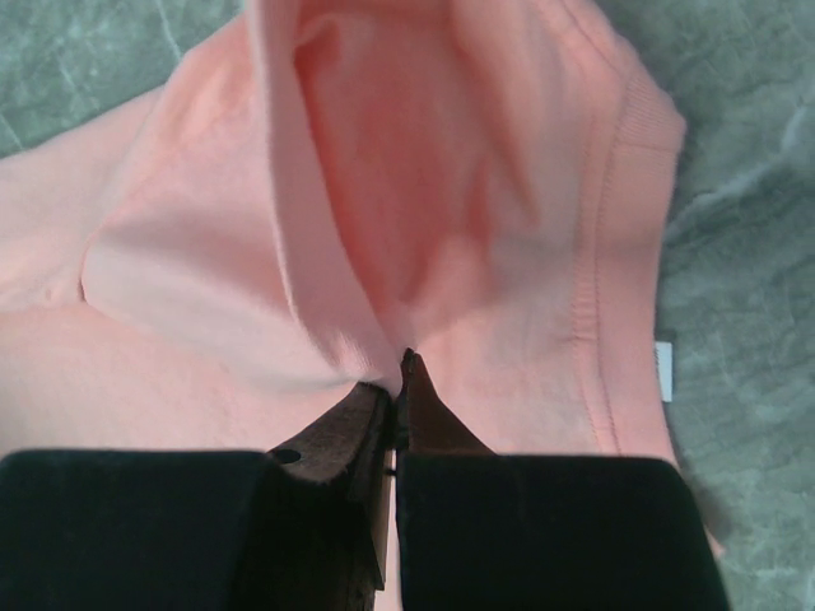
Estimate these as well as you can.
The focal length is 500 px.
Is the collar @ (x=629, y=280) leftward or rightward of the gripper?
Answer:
Right
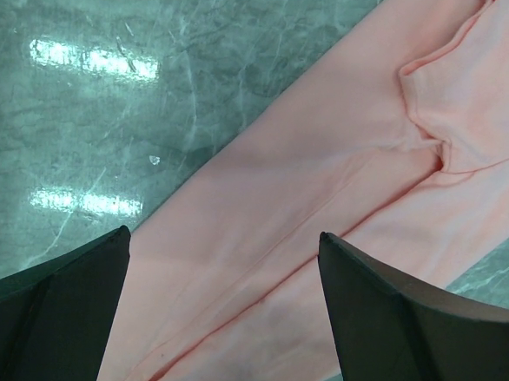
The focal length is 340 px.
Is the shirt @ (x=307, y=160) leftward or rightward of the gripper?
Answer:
Right
